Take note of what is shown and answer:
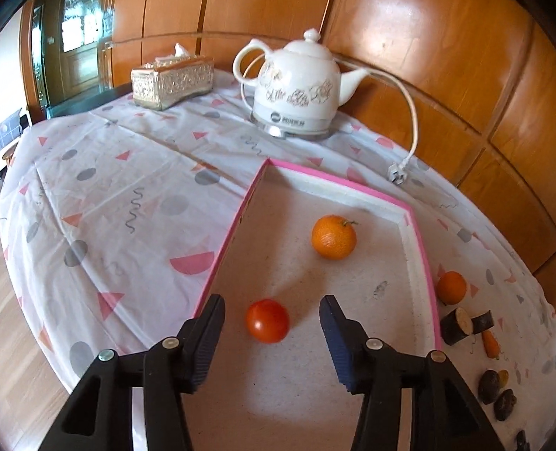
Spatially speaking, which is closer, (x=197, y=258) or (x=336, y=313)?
(x=336, y=313)

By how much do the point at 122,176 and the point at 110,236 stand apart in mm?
99

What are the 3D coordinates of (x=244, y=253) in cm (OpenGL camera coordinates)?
(-2.8, -2.3, -18.5)

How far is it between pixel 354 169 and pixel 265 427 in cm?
30.6

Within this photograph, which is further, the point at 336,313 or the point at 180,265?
the point at 180,265

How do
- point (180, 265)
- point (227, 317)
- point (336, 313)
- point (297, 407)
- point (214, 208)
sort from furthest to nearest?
point (214, 208)
point (180, 265)
point (227, 317)
point (297, 407)
point (336, 313)

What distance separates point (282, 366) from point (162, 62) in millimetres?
542

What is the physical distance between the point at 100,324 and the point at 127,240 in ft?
0.269

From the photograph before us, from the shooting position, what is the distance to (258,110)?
0.350m

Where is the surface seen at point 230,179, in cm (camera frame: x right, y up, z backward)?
(-5.5, 5.4, -25.5)

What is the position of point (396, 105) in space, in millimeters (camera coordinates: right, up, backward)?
(234, 239, -356)

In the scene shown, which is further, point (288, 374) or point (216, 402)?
point (288, 374)

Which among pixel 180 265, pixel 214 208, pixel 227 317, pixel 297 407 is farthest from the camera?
pixel 214 208

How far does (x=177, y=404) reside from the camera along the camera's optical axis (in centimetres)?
4.2

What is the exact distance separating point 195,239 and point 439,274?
283 millimetres

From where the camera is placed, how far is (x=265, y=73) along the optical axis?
0.999 ft

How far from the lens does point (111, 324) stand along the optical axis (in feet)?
0.398

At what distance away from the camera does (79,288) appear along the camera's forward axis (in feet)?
0.425

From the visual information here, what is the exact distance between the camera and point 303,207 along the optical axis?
240mm

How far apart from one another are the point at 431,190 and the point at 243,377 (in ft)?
1.412

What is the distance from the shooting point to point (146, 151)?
0.271m

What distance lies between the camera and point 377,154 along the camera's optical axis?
1.281 feet

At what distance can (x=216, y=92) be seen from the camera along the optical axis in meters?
0.459
